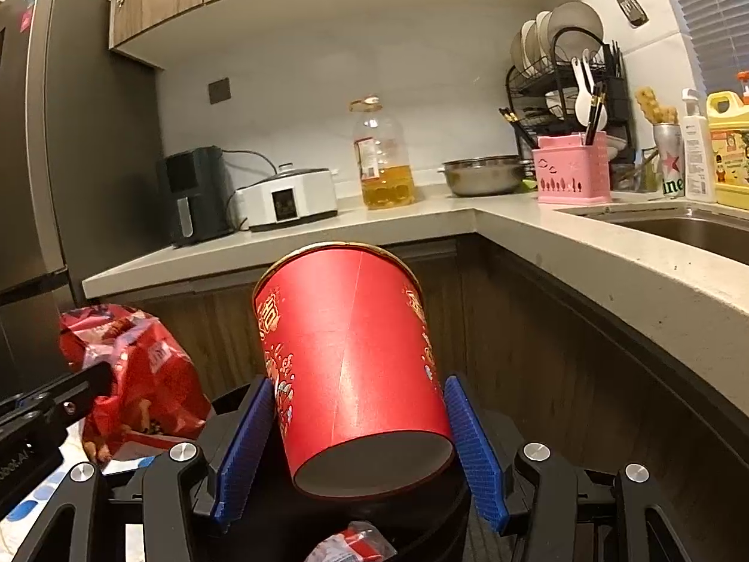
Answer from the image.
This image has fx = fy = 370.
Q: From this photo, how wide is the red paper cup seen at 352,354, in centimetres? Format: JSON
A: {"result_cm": 5.4}
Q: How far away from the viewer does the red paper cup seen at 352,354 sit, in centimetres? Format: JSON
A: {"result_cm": 11.0}
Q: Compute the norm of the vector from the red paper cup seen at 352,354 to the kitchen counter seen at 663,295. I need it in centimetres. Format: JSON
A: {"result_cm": 20.2}
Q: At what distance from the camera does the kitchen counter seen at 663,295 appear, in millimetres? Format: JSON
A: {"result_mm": 169}
